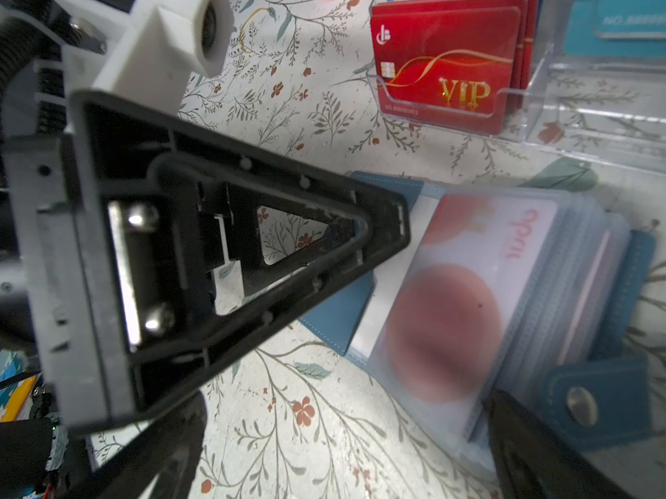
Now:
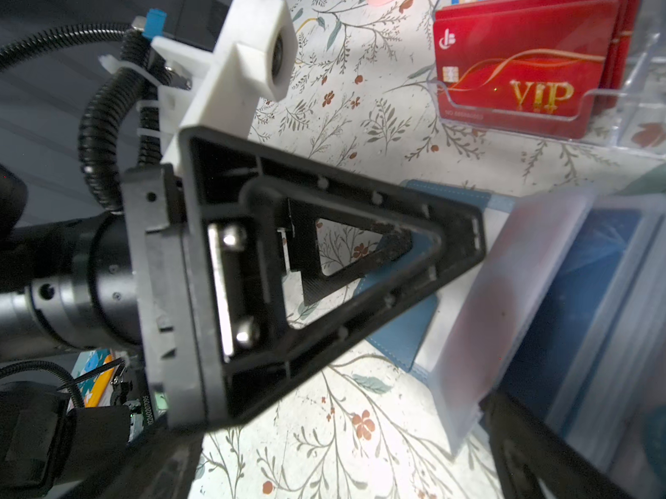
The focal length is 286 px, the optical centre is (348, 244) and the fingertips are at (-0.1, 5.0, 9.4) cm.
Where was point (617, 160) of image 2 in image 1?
[526, 154]
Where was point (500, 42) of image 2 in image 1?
[428, 41]
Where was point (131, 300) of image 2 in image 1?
[23, 290]
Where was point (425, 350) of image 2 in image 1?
[361, 334]
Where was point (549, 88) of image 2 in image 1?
[470, 86]
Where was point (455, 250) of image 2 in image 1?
[382, 235]
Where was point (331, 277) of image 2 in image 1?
[273, 267]
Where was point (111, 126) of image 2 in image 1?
out of view
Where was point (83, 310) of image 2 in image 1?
out of view
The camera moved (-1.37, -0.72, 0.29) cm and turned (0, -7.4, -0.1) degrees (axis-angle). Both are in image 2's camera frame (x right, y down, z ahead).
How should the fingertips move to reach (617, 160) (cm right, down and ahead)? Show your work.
Same point in image 1: (526, 154)
Lens distortion: small
Without the rotation = (526, 154) rotated by (0, 7.4, 0.1) degrees = (582, 146)
Disparity in x = 582 − 617 = -35 px
Pixels from centre = 582 − 348 = 234 px
Depth = (focal length × move right − pixels from centre × move ahead) ÷ disparity = (286 × (-1.37) − 234 × 0.29) ÷ (-35) = (-391.82 − 67.86) ÷ (-35) = -459.68 ÷ (-35) = 13.1 cm
Right of the camera ≈ 12.4 cm
Down from the camera ≈ -3.6 cm
From the fingertips = (right, down, depth) − fingertips = (12.4, -3.6, 13.1) − (-0.1, 5.0, 9.4) = (12.5, -8.6, 3.7) cm
Between the fingers? no
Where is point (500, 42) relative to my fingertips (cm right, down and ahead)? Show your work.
Same point in image 1: (428, 41)
Lens distortion: small
Without the rotation = (428, 41) rotated by (0, 7.4, 0.1) degrees = (470, 32)
Disparity in x = 470 − 500 = -30 px
Pixels from centre = 470 − 348 = 122 px
Depth = (focal length × move right − pixels from centre × move ahead) ÷ disparity = (286 × (-1.37) − 122 × 0.29) ÷ (-30) = (-391.82 − 35.38) ÷ (-30) = -427.2 ÷ (-30) = 14.2 cm
Right of the camera ≈ 7.6 cm
Down from the camera ≈ -9.4 cm
From the fingertips = (right, down, depth) − fingertips = (7.6, -9.4, 14.2) − (-0.1, 5.0, 9.4) = (7.7, -14.4, 4.8) cm
Between the fingers? no
